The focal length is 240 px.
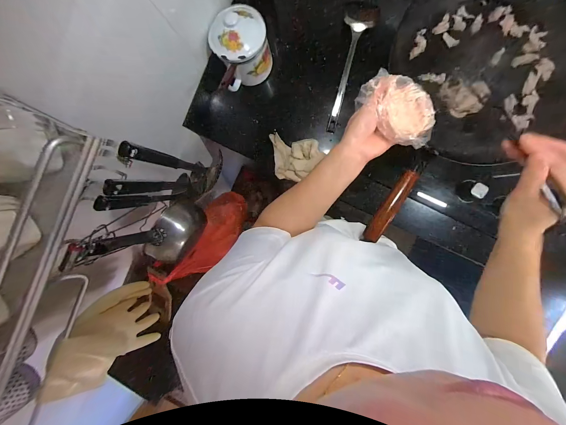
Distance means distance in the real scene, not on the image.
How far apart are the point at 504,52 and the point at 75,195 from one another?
74.6 centimetres

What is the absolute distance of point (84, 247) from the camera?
322 mm

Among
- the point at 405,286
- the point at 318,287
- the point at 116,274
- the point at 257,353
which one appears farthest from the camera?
the point at 116,274

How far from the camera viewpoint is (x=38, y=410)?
1.239 ft

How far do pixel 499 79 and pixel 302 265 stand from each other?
550mm

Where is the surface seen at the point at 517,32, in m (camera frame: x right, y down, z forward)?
(0.449, -0.343, 0.456)

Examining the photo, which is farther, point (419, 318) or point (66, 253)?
point (66, 253)

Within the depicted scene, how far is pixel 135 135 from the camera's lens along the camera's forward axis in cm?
49.3

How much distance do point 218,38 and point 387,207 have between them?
489 millimetres

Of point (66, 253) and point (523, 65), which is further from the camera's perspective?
point (523, 65)

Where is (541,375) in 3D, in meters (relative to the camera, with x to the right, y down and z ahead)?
(0.289, 0.182, 0.267)

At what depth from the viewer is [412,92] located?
0.345 meters

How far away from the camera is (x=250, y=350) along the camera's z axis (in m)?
0.195

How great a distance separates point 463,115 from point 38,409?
92.2 cm

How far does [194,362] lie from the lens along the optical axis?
0.193 metres

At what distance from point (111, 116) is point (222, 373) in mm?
469

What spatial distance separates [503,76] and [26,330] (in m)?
0.854

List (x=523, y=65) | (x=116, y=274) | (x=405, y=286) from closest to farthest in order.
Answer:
(x=405, y=286) < (x=523, y=65) < (x=116, y=274)

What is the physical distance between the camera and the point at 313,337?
0.677 feet

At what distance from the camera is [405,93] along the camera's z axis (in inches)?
13.70

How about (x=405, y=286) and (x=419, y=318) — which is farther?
(x=405, y=286)

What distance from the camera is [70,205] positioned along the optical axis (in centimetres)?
26.1

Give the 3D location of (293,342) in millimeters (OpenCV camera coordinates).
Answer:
(9, 110, 201)
